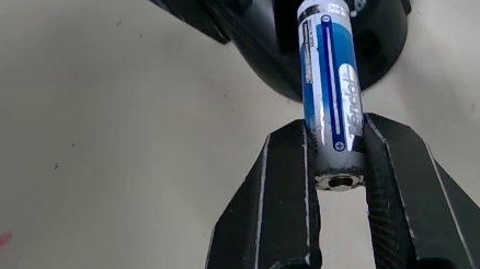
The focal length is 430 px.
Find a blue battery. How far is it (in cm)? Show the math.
Location: (330, 91)
Opposite edges: (304, 95), (360, 89)
Apparent size = sqrt((360 - 304)**2 + (95 - 89)**2) = 56 px
Physical size ~ 1.3 cm
Distance = focal length * physical size / apparent size = 430 * 1.3 / 56 = 10.0 cm
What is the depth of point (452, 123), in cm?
13.7
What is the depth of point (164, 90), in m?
0.15
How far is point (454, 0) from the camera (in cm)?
15.0
